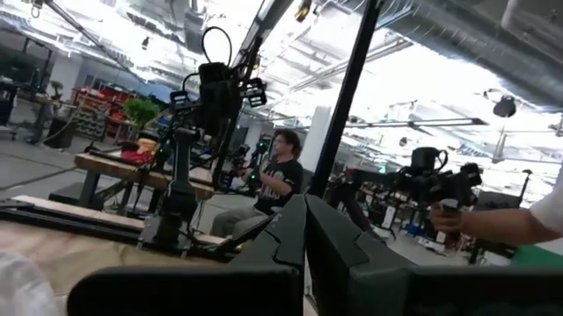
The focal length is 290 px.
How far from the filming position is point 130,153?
80.88 inches

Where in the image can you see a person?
[281, 175]

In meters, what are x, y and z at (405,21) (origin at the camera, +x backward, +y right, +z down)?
(-3.183, 1.381, -1.569)

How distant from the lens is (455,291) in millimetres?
36

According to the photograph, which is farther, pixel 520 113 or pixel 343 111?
pixel 520 113

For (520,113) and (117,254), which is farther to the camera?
(520,113)

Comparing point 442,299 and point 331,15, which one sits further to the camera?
point 331,15

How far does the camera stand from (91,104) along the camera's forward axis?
5.438 m

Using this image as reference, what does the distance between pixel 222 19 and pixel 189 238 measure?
4.221 metres

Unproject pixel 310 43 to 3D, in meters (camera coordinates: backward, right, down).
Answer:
(-4.501, 0.423, -1.857)

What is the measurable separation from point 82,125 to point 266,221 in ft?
19.771

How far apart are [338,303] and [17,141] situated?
22.762 ft

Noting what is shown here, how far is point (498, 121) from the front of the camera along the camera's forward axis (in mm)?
4950

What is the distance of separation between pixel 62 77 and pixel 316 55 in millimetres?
4849

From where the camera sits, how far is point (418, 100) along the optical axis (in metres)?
5.389

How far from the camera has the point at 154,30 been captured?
5297 mm

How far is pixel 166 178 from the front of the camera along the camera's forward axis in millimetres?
1809

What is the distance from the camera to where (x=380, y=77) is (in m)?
5.016
